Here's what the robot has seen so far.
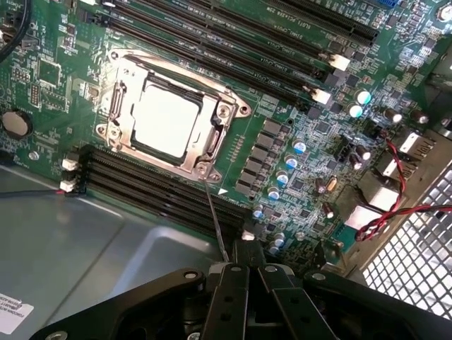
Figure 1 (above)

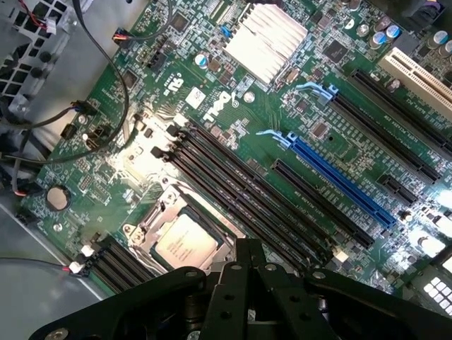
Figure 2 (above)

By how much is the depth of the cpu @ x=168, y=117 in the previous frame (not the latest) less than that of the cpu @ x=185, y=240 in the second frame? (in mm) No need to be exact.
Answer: 30
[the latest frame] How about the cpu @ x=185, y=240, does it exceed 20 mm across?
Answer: Yes
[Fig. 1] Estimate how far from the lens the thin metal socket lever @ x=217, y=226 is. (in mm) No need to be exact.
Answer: 226
